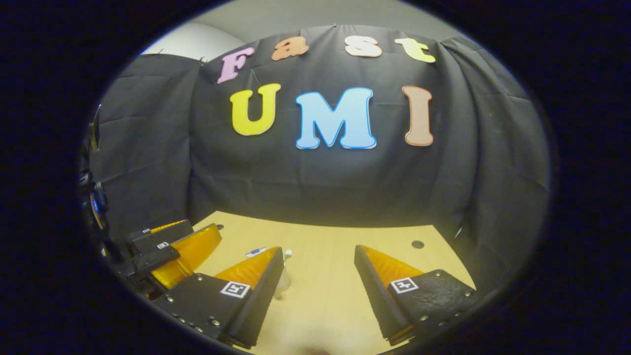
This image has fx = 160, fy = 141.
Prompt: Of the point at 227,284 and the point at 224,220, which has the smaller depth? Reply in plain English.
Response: Of the point at 227,284 and the point at 224,220, the camera is closer to the point at 227,284.

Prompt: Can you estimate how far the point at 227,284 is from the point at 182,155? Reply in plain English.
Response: The point at 182,155 and the point at 227,284 sit about 1126 mm from each other.

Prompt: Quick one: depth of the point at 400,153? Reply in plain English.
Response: Judging by eye, the point at 400,153 is 600 mm from the camera.

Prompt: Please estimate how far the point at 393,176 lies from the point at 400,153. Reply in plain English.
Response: The point at 393,176 and the point at 400,153 are 121 mm apart.

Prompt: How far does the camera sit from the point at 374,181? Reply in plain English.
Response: The point at 374,181 sits 662 mm from the camera.

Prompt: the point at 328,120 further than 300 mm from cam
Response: Yes.

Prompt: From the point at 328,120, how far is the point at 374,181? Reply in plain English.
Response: The distance from the point at 328,120 to the point at 374,181 is 370 mm.

